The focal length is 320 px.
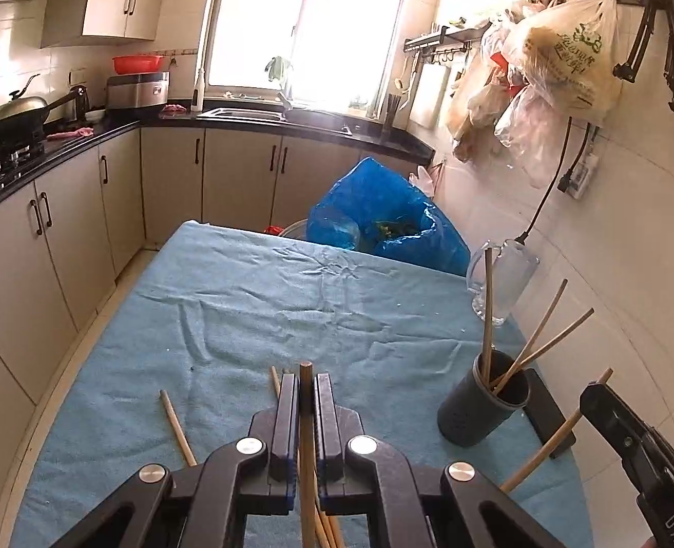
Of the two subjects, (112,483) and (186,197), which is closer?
(112,483)

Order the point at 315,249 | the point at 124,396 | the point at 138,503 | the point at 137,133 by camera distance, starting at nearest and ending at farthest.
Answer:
1. the point at 138,503
2. the point at 124,396
3. the point at 315,249
4. the point at 137,133

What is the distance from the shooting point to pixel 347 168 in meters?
1.453

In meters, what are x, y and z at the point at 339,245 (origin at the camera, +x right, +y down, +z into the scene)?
(0.006, -0.074, 0.816)

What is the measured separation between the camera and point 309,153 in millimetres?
1401

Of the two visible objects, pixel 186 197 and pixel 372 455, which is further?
pixel 186 197

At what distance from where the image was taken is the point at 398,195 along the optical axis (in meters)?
0.866

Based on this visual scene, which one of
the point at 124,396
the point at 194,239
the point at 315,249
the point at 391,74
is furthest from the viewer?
the point at 391,74

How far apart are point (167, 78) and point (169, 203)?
0.691m

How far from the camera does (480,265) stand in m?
0.603

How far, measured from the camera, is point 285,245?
591 mm

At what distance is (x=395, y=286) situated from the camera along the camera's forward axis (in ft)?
1.874

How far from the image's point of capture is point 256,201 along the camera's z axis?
4.990ft

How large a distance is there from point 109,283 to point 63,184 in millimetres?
620

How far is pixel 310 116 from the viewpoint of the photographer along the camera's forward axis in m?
1.467

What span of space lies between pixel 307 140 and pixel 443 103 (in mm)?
695

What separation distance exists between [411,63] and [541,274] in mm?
1505

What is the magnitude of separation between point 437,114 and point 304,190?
783 millimetres

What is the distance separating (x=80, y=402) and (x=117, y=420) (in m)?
0.053

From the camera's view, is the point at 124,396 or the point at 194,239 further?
the point at 194,239

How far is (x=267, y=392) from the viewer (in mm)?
331

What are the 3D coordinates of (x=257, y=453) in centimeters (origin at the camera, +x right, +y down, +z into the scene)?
(-2.0, 4.7, 7.1)

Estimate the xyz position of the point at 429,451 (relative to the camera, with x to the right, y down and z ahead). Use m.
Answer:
(0.113, 0.203, 0.316)
